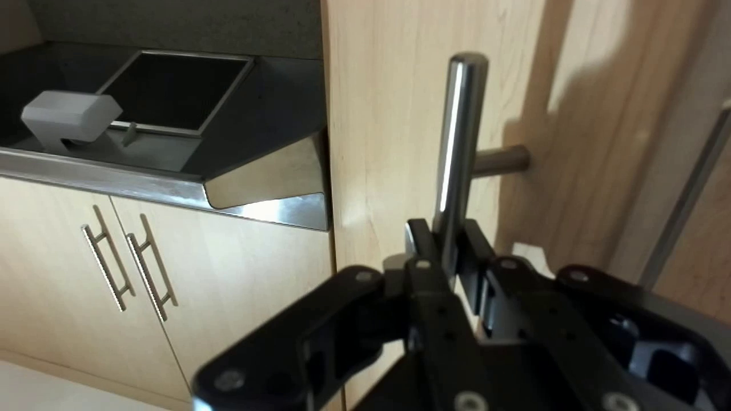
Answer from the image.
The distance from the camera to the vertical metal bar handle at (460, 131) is 14 cm.
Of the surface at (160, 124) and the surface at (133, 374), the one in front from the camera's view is the surface at (160, 124).
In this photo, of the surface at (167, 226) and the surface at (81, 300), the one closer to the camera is the surface at (167, 226).
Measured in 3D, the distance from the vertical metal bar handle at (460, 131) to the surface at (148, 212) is 64 cm.
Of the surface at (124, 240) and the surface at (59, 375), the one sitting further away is the surface at (59, 375).
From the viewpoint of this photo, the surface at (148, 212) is 66 cm away.
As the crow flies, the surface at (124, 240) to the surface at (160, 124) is 21 cm.
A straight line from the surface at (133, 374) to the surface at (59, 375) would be 28 cm long.
